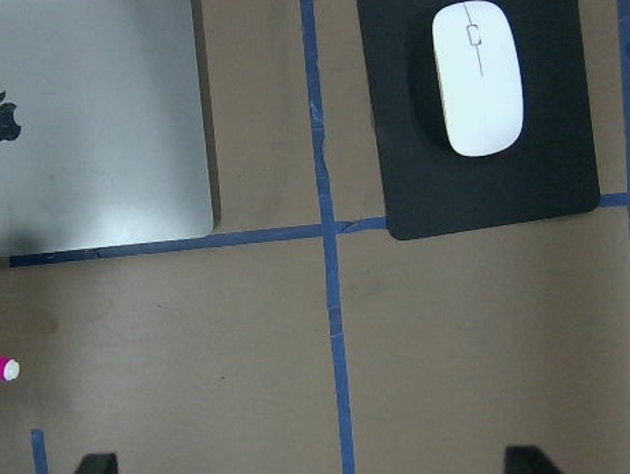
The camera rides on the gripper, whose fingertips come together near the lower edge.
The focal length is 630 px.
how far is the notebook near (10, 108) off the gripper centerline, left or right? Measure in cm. My estimate is 20 centimeters left.
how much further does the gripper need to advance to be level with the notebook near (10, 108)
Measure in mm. Roughly 329 millimeters.
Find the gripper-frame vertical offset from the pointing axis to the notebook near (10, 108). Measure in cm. Move 12 centimeters up.
